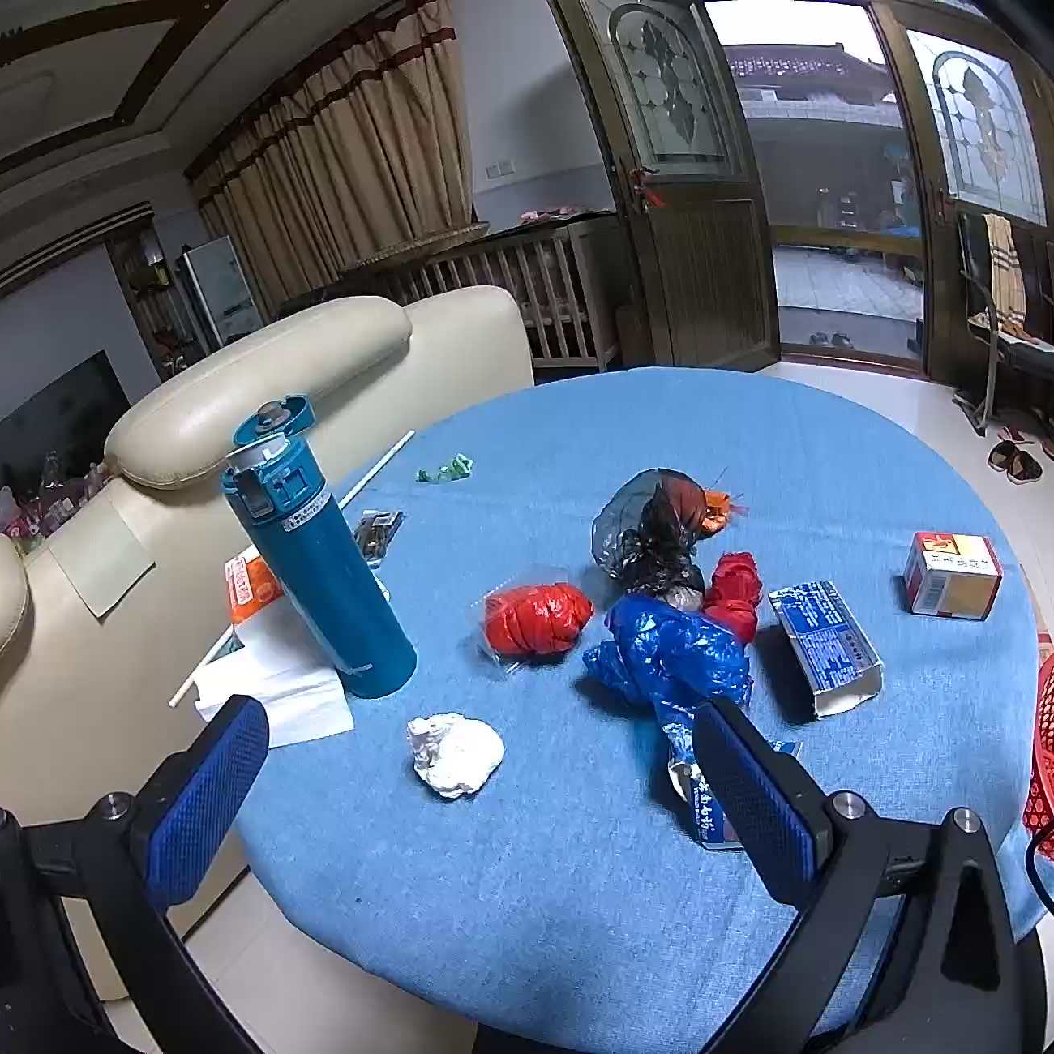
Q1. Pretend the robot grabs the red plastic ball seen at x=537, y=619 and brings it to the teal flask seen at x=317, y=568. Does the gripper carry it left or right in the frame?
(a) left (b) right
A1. a

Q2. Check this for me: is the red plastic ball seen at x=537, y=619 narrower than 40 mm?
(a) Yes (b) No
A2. b

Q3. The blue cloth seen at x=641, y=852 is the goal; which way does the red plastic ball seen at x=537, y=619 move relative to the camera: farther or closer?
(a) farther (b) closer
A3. b

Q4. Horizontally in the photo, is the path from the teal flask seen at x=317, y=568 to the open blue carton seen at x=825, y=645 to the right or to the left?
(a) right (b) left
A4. a

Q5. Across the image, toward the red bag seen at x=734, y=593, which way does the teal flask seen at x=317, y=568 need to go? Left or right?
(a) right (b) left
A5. a

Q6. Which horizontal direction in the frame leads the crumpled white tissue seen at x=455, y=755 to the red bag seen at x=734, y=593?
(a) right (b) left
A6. a

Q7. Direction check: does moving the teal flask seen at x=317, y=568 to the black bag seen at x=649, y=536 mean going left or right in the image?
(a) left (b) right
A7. b

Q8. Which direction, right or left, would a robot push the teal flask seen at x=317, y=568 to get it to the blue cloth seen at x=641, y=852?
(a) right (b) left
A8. a

